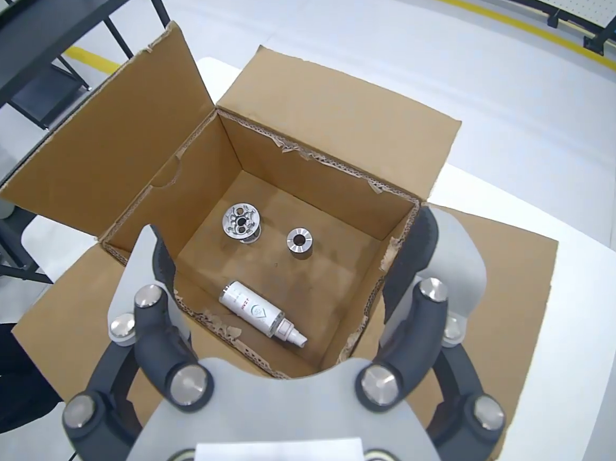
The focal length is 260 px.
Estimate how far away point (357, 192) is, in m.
0.34
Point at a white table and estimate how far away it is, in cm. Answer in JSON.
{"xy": [574, 258], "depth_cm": 38.8}
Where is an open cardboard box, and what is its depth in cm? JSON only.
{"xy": [325, 189], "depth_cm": 38.1}
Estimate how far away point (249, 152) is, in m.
0.41
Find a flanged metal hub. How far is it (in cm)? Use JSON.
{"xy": [240, 222], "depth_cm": 39.7}
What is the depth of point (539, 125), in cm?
122.5
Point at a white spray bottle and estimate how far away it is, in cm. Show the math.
Location: (259, 314)
Opposite edges: (225, 288), (304, 344)
Span in pixels = √((304 − 225)² + (344 − 288)²) = 97 px
Real span ≈ 13.4 cm
Depth = focal length × real span / span in pixels = 260 × 13.4 / 97 = 35.9 cm
